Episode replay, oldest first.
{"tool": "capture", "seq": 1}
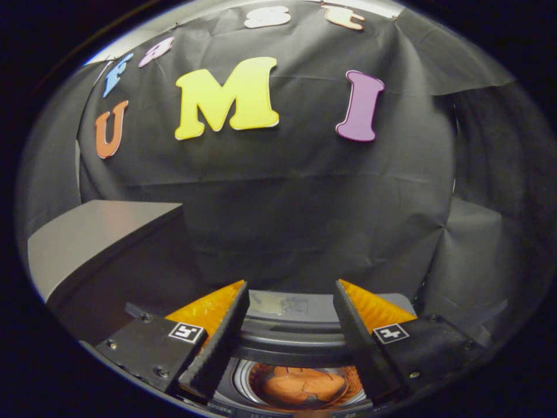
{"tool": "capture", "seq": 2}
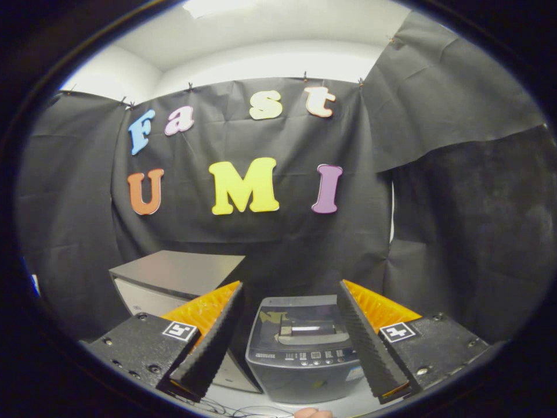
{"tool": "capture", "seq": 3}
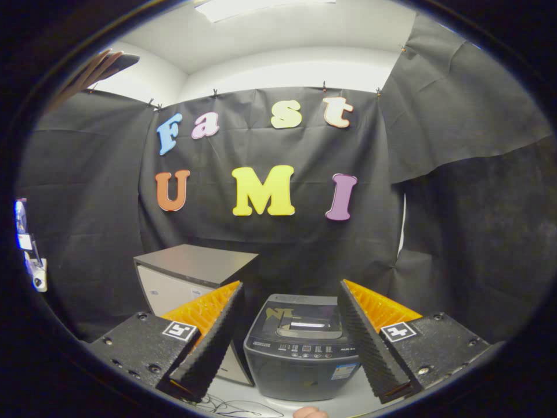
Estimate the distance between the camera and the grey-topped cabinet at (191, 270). 470 millimetres
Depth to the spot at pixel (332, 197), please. 973 millimetres
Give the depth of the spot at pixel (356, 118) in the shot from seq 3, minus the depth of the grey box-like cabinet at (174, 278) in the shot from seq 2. 546 millimetres
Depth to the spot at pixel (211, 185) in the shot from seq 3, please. 1074 millimetres
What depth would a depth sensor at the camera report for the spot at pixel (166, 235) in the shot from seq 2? 956 millimetres
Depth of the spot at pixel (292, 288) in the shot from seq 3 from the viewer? 1014 millimetres
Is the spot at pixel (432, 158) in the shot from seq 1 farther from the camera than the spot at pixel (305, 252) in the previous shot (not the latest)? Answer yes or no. No
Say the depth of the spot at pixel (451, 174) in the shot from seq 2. 429 millimetres
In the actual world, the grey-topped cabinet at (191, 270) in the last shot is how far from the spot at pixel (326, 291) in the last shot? 825 millimetres
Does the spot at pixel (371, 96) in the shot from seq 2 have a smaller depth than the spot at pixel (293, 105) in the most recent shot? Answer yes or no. Yes
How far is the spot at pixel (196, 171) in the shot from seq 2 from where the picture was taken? 935 millimetres
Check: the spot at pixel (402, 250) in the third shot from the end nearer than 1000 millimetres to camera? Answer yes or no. Yes
